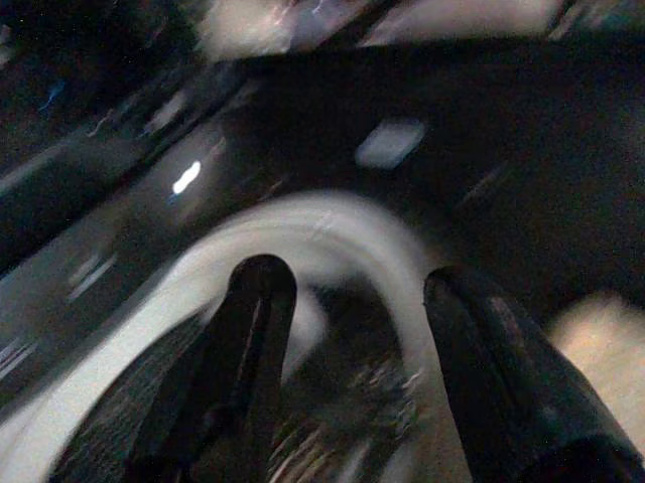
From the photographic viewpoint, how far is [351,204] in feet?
1.209

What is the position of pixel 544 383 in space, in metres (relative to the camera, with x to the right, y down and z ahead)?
(0.032, 0.020, 0.060)

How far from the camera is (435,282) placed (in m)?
0.097

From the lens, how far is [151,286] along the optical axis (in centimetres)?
45.8

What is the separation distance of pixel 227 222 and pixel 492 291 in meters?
0.395

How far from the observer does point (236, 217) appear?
1.448ft

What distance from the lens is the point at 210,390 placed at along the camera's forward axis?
0.063 meters

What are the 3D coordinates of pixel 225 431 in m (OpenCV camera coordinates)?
(-0.015, 0.028, 0.061)

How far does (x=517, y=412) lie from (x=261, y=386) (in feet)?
0.130

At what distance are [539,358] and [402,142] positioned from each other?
0.261 m

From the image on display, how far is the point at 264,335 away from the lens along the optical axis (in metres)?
0.073

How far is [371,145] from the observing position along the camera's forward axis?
331 mm

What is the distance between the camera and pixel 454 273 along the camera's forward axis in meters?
0.090

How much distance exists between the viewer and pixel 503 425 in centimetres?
6.1

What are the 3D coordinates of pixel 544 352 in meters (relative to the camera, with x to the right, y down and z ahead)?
(0.034, 0.017, 0.065)

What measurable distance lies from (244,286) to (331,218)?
0.301 meters
